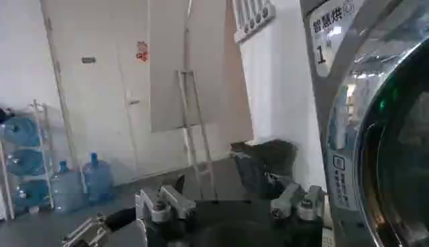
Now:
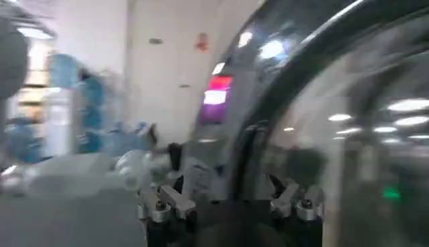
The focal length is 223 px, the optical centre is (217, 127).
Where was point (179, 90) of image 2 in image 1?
[129, 108]
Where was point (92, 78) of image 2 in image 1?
[17, 118]
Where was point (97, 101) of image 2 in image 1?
[31, 143]
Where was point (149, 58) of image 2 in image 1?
[85, 80]
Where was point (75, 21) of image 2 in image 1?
out of view
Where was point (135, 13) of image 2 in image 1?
[55, 33]
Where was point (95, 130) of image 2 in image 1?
[35, 177]
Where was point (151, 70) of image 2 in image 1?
[90, 94]
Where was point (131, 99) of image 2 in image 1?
[74, 130]
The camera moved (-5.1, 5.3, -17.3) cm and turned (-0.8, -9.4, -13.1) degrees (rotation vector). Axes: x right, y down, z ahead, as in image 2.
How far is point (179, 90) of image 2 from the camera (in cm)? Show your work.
In image 1: (129, 108)
Lens distortion: small
Corrected for the turn = (129, 108) rotated by (0.8, 9.4, 13.1) degrees = (175, 91)
Disparity in x = 175 - 179 = -4 px, too small to triangulate
Estimated depth ~ 328.8 cm
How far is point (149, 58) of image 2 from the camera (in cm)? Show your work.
In image 1: (85, 80)
Lens distortion: small
Corrected for the turn = (85, 80) rotated by (0.8, 9.4, 13.1) degrees = (143, 58)
Disparity in x = 143 - 149 = -6 px, too small to triangulate
Estimated depth ~ 318.2 cm
